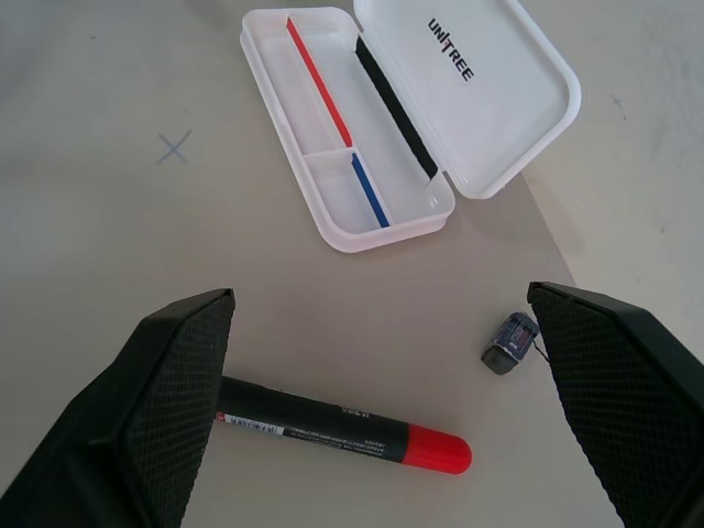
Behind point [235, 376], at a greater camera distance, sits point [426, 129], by 8.0 cm.
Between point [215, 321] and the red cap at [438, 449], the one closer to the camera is point [215, 321].
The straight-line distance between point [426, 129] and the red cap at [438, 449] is 19.1 cm.
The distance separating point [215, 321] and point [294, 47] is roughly 27.7 cm.
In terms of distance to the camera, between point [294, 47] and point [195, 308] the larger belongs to point [294, 47].
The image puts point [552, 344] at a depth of 9.2 cm.
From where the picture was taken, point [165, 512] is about 6.4 cm away.
